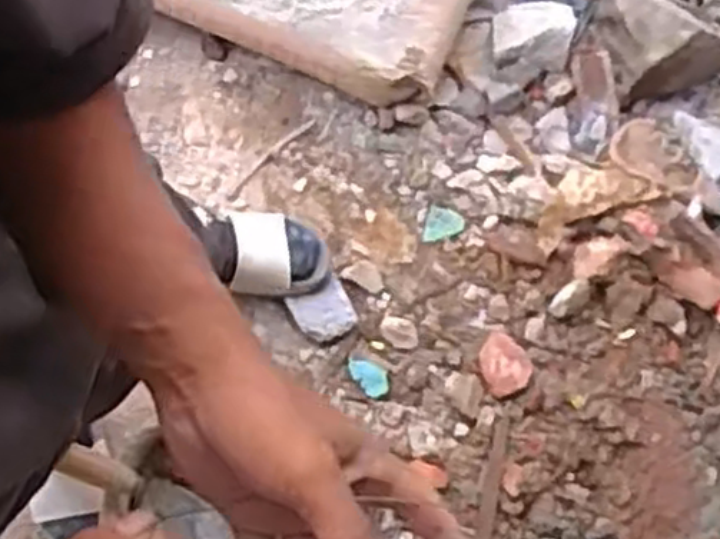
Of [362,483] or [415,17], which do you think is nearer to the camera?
[362,483]

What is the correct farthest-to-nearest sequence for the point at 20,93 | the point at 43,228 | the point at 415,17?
the point at 415,17, the point at 43,228, the point at 20,93

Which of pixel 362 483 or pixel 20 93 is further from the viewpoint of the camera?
pixel 362 483

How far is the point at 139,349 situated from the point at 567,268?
1.040 metres

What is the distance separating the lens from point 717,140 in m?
1.448

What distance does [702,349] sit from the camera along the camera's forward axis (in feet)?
4.604

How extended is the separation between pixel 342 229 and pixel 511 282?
0.790 feet

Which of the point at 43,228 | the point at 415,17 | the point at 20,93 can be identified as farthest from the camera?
the point at 415,17

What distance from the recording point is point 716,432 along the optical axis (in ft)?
4.489

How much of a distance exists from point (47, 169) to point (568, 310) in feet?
3.523

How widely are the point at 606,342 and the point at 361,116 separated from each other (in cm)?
45.7

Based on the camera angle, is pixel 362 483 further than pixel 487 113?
No

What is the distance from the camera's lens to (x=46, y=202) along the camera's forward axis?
409 mm

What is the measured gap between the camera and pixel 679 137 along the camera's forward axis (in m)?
1.455

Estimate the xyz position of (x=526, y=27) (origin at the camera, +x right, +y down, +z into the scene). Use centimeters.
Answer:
(24.1, -35.2, 145.3)

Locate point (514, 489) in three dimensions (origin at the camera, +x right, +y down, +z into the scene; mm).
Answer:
(192, 274, 1323)

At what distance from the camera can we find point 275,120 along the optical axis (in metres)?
1.448

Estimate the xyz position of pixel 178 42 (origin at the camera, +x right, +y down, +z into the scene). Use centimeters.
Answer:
(-27.4, -34.3, 147.7)

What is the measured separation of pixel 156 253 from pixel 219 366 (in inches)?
2.12

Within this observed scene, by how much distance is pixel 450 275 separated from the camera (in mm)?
1401

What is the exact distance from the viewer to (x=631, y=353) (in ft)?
4.583

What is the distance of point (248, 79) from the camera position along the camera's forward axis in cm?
146.3

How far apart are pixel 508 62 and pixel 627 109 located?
189mm
